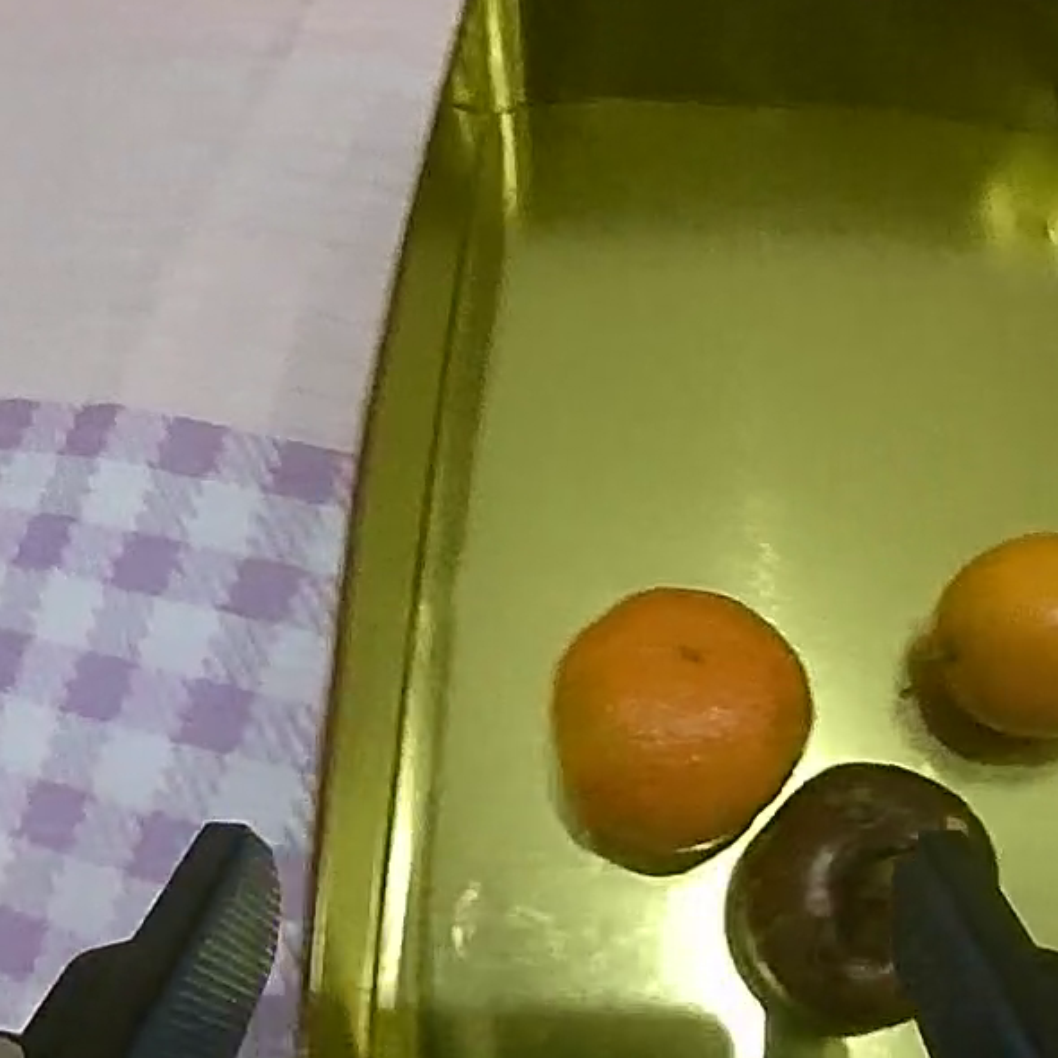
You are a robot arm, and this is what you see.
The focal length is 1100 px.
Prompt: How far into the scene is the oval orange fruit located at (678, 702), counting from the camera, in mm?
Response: 158

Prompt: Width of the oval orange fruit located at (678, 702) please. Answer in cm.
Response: 4

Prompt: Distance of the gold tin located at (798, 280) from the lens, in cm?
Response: 23

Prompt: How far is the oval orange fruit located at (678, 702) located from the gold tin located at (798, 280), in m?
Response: 0.11

